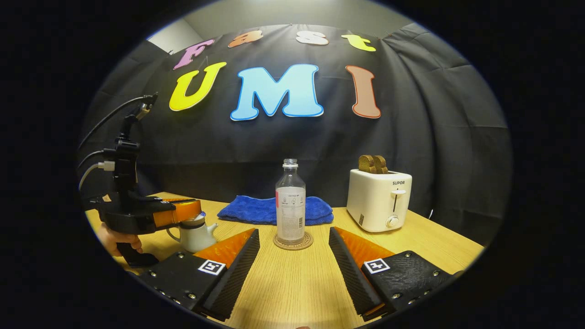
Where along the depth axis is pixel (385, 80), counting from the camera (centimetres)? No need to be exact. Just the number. 47
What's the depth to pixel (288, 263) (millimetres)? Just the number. 212
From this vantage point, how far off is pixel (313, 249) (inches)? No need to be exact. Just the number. 10
